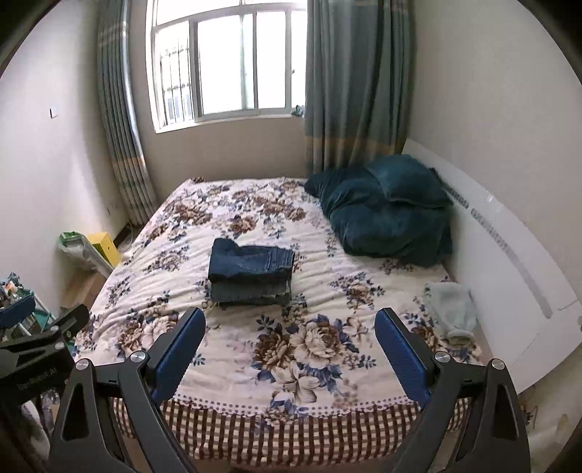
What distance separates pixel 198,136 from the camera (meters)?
Close to 1.620 m.

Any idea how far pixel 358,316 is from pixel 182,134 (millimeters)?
roughly 1916 mm

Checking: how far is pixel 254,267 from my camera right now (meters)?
Pixel 254,267 sits about 0.783 m away.

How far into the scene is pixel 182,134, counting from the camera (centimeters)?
The camera is 158.8 cm from pixel 182,134.

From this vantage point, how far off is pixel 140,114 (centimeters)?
It's about 140.7 cm away.

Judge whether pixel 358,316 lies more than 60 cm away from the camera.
Yes

